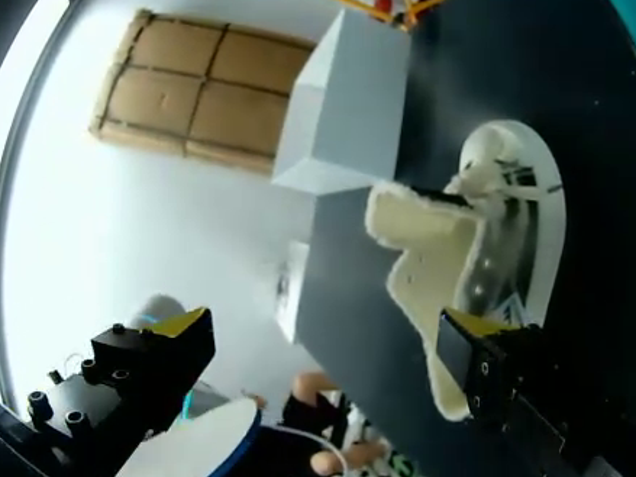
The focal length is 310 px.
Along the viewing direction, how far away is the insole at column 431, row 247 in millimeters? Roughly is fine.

236 millimetres

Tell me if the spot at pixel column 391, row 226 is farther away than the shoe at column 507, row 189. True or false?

True

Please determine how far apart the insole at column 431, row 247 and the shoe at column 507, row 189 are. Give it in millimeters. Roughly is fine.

79 millimetres

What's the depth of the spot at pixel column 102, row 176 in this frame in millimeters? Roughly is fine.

1359 millimetres

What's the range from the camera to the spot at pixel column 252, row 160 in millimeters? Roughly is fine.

1460 millimetres

